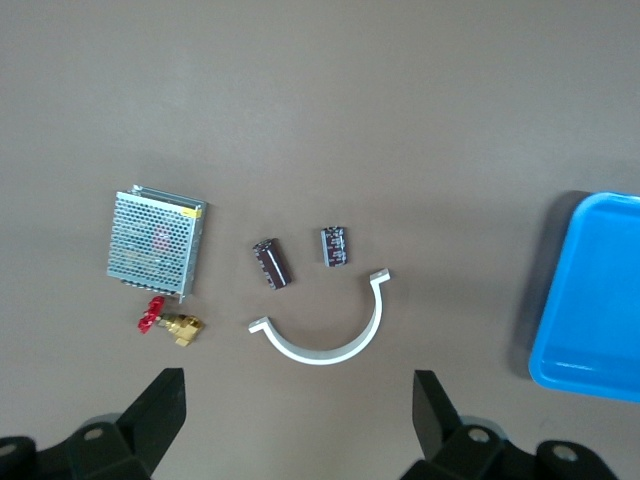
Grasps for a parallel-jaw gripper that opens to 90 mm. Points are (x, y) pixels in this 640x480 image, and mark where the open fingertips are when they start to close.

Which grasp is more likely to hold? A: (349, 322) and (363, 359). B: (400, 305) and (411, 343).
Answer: A

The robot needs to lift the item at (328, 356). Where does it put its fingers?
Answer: [[333, 339], [349, 361]]

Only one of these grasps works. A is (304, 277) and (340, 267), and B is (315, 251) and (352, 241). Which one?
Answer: B

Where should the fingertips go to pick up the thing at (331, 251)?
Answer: [[315, 247], [352, 242]]

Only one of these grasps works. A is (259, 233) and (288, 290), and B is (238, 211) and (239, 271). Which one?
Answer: A

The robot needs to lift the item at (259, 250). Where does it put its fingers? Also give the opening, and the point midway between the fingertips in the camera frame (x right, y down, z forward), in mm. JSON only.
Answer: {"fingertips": [[257, 269], [289, 256]], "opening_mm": 46, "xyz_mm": [-65, 24, 510]}

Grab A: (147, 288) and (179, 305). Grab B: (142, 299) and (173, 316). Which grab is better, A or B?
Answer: B

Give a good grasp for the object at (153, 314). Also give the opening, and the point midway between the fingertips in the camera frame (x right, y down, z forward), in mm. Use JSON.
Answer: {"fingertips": [[144, 305], [171, 315]], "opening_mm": 39, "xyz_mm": [-225, 89, 524]}

